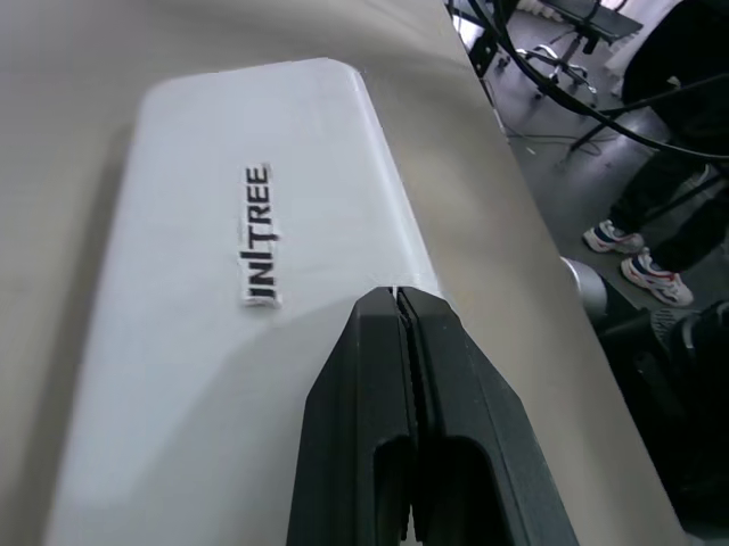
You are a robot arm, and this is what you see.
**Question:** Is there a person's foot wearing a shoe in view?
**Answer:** Yes, on the right side.

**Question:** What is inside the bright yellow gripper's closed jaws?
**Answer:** The gripper is black, not yellow.

**Question:** As seen in the photo, which lies farther from the camera: pixel (x=190, y=206) or pixel (x=149, y=478)?
**Answer:** It's pixel (x=190, y=206).

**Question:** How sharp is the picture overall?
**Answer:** The picture is somewhat soft and grainy, without crisp fine detail.

